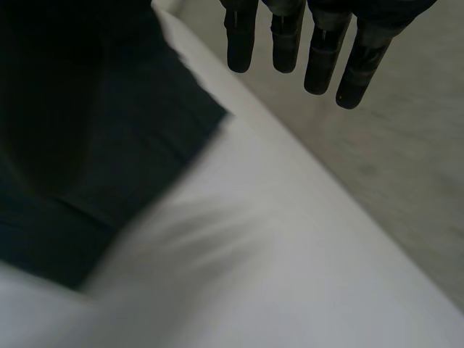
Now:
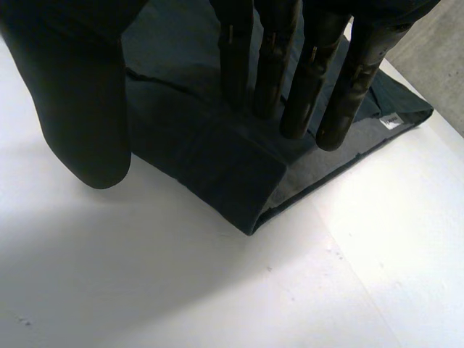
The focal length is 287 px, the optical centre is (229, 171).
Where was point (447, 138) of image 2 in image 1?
[334, 202]
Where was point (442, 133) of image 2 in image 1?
[330, 197]
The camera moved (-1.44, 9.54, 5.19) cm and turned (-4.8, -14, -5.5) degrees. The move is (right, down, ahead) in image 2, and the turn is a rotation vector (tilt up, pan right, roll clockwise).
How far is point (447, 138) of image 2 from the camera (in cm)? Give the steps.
Same point in image 1: (334, 202)
Lens distortion: small
Corrected for the turn = (334, 202) rotated by (4.8, 14, 5.5) degrees = (419, 195)
Shift in y = 195 - 138 = 57 px
Pixels from centre = 195 - 171 = 24 px
Depth = (focal length * move down - pixels from centre * move ahead) / shift = (287 * 9.54 - 24 * 5.19) / 57 = (2737.98 - 124.56) / 57 = 2613.42 / 57 = 45.8 cm
